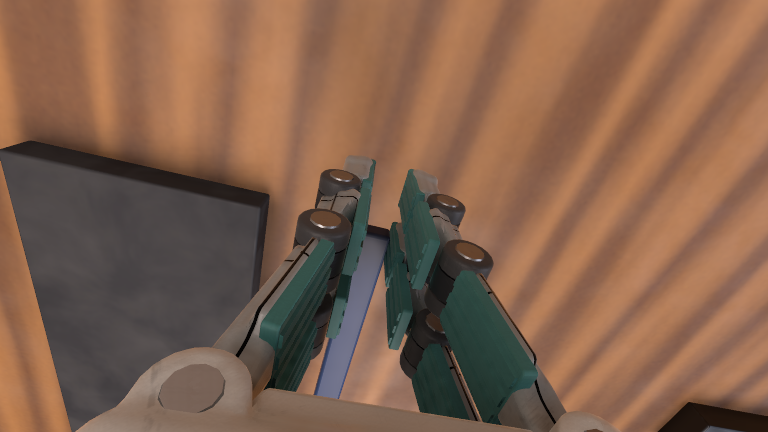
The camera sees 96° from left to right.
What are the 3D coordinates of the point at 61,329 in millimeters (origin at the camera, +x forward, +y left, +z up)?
(262, 244, -86)

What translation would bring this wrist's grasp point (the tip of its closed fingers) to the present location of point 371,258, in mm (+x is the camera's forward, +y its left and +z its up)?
(19, 4, -15)

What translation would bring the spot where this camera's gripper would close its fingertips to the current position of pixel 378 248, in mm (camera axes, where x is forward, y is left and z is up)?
(17, 1, -10)

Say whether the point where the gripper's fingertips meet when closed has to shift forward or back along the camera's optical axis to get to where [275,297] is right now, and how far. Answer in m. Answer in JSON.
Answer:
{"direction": "back", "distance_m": 0.082}

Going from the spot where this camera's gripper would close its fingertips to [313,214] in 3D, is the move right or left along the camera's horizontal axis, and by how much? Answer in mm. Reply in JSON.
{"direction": "left", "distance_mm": 17}

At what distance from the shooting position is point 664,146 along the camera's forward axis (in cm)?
22.0

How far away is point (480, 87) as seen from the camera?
204 millimetres

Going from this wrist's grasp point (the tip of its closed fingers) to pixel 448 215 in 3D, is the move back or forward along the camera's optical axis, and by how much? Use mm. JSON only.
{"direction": "back", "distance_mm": 25}

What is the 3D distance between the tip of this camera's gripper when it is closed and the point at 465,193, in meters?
0.11

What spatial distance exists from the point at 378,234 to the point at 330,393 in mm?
117

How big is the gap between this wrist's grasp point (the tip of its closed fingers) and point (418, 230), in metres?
0.04

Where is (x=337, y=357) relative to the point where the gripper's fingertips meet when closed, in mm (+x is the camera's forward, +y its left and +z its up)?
(51, 25, -76)

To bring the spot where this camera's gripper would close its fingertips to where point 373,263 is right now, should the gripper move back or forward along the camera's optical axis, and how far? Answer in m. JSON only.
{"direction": "forward", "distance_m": 0.021}

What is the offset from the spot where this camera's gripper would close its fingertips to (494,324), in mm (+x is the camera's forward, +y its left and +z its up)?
(-73, -26, -18)

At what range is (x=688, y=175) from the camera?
22.9 cm

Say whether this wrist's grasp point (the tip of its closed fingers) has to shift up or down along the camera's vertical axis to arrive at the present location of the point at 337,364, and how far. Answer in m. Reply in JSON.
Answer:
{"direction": "down", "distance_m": 0.081}

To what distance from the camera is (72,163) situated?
20.5cm

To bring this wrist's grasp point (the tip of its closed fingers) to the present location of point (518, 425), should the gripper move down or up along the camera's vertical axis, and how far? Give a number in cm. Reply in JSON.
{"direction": "down", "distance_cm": 3.4}
